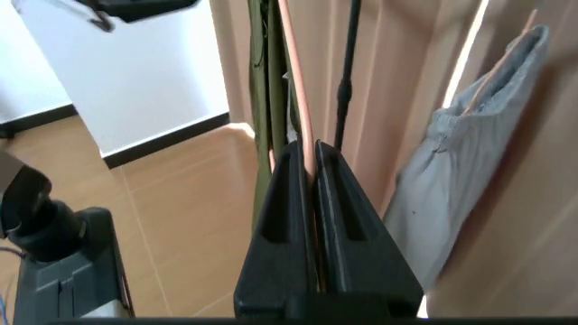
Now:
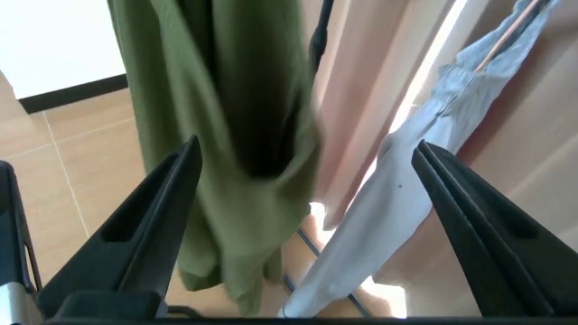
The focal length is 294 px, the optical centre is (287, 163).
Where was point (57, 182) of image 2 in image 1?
[131, 227]
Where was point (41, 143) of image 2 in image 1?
[119, 193]
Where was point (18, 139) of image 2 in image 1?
[102, 191]
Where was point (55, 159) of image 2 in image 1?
[130, 206]
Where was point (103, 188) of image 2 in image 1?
[168, 230]
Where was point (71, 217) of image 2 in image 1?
[143, 257]
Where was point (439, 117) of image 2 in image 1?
[436, 153]
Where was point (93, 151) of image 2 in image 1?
[160, 197]
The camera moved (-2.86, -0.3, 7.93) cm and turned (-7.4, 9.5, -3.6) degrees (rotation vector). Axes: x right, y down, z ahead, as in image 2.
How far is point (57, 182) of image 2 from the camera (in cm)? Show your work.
Match in image 1: (131, 227)
Lens distortion: small
Without the rotation = (131, 227) rotated by (7.4, -9.5, 3.6) degrees = (63, 181)
Shift in x = 63 - 57 = 6 px, too small to triangulate
Depth ≈ 124.7 cm
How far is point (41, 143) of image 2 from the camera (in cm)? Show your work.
Match in image 1: (119, 193)
Lens distortion: small
Without the rotation = (119, 193) rotated by (7.4, -9.5, 3.6) degrees = (47, 143)
Shift in x = 47 - 41 = 6 px, too small to triangulate
Depth ≈ 136.6 cm
